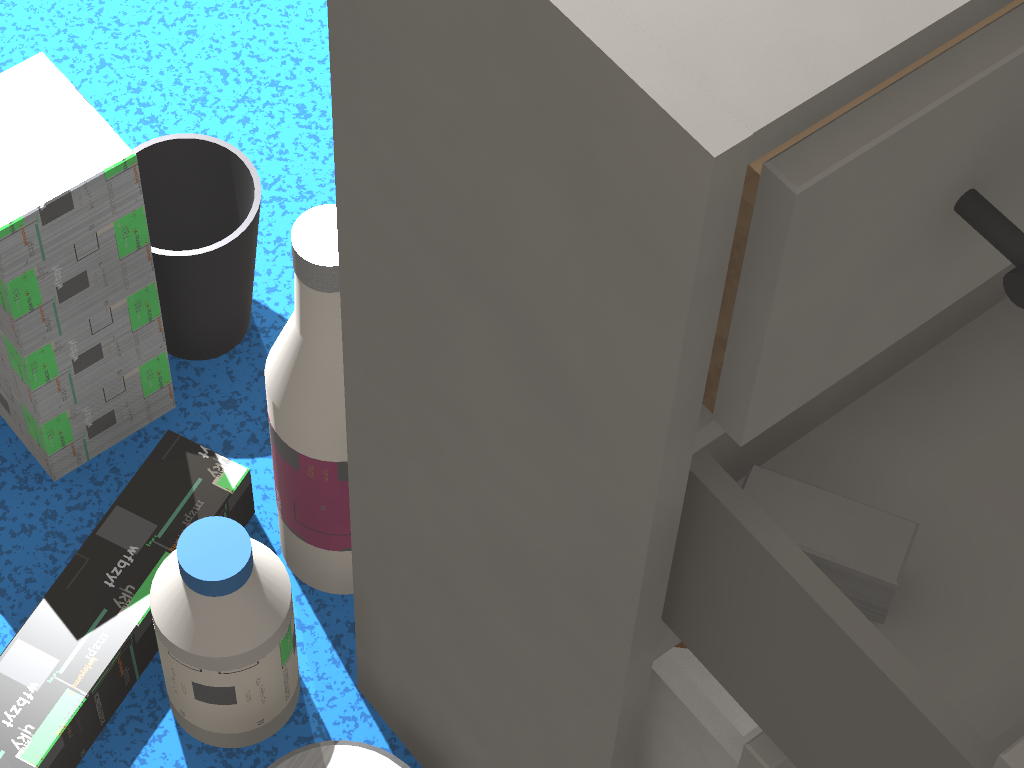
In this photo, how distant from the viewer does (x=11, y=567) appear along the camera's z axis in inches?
41.50

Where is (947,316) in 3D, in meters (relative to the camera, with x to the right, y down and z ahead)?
(0.151, -0.023, 0.796)

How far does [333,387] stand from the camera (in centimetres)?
92.4

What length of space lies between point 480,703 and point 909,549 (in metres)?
0.221

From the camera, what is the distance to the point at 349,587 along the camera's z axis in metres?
1.047

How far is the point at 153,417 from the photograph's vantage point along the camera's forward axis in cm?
109.8

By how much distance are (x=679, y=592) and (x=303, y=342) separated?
249 mm

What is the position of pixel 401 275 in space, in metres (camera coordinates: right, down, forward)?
(-0.035, -0.034, 0.723)

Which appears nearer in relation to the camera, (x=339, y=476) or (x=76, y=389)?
(x=339, y=476)

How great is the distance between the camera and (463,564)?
0.819 meters

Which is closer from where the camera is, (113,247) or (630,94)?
(630,94)

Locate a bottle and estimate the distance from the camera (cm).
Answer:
(226, 635), 93.2 cm

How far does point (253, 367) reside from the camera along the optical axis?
1121 millimetres

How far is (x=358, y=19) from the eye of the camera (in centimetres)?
64.8

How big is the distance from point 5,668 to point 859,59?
0.565 meters

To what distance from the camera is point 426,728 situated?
3.178ft

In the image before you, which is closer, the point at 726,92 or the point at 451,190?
the point at 726,92

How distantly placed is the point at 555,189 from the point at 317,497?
0.406 m
